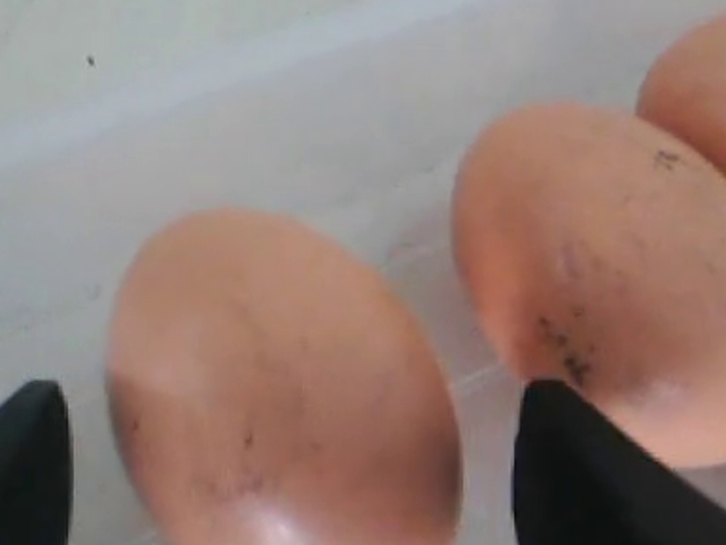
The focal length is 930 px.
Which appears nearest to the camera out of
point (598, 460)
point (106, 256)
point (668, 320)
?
point (598, 460)

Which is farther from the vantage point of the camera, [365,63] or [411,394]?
[365,63]

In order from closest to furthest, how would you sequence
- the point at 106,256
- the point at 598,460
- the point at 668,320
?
1. the point at 598,460
2. the point at 668,320
3. the point at 106,256

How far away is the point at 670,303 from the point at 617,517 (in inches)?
1.71

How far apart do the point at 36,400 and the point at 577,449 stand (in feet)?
0.198

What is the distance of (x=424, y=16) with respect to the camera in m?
0.192

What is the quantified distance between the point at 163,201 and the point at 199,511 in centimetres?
7.4

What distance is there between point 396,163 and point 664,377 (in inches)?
2.71

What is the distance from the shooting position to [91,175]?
0.166 meters

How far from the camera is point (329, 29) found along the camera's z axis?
0.186 meters

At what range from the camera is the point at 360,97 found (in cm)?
18.2

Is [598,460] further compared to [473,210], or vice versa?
[473,210]

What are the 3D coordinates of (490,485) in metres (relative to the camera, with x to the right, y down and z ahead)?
(0.022, 0.036, 0.165)

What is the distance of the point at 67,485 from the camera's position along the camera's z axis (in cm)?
10.9

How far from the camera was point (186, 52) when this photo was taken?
178 mm

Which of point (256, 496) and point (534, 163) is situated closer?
point (256, 496)

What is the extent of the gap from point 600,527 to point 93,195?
0.105 meters

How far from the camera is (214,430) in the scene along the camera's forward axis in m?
0.106

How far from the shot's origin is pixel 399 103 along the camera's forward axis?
184 mm

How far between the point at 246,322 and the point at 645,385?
2.24 inches

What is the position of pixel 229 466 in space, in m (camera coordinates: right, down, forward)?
(-0.015, 0.021, 0.105)

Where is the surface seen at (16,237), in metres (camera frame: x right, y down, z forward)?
(-0.061, -0.006, 0.160)

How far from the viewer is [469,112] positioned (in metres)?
0.186
